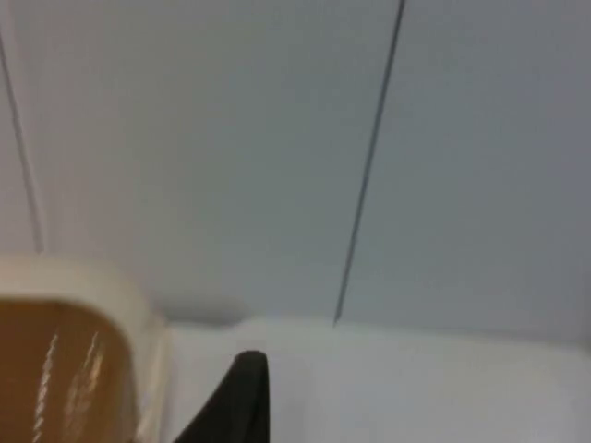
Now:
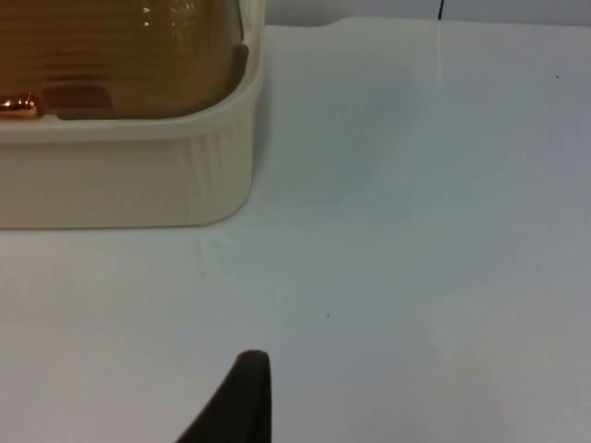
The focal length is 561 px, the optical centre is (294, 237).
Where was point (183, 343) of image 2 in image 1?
out of view
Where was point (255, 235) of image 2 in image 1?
out of view
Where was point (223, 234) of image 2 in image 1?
out of view
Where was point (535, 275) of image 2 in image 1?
out of view
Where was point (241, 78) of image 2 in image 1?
out of view
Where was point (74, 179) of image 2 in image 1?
out of view
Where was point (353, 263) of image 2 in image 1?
out of view
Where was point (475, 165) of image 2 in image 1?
out of view
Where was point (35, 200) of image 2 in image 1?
out of view
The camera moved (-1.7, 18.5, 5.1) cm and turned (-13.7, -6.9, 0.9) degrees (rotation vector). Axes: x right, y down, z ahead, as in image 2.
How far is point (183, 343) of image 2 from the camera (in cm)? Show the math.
Same point in image 1: out of view, so can't triangulate
Depth ≈ 43.1 cm
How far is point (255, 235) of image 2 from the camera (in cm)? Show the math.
Same point in image 1: out of view, so can't triangulate
Depth ≈ 50.0 cm
